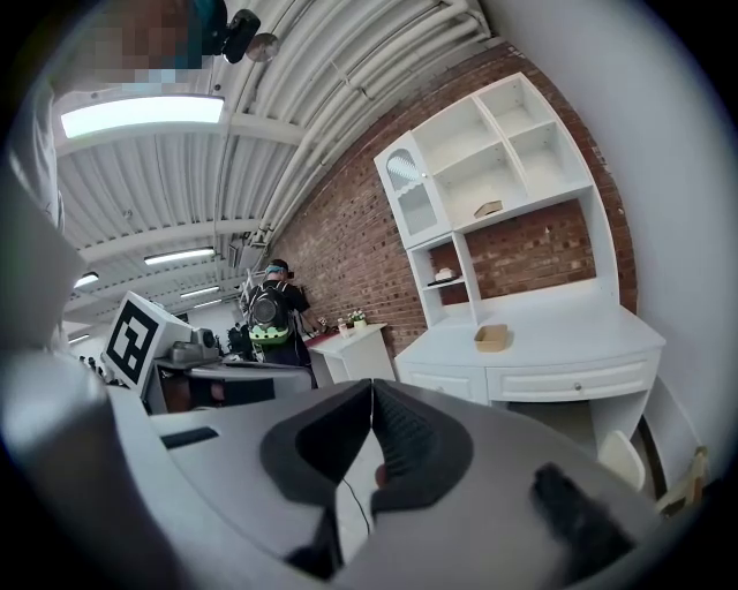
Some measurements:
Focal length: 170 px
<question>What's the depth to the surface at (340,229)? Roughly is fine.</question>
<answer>188 cm</answer>
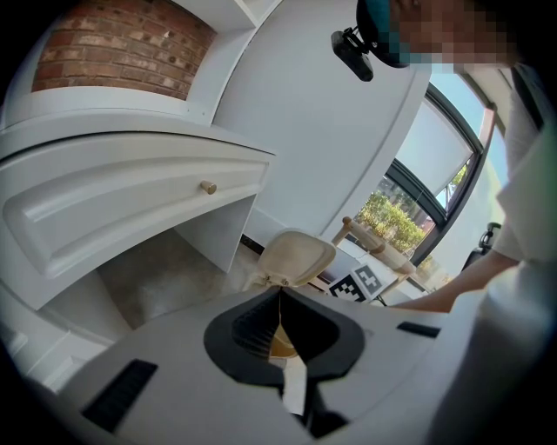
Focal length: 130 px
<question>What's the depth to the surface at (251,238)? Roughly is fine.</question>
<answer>100 cm</answer>
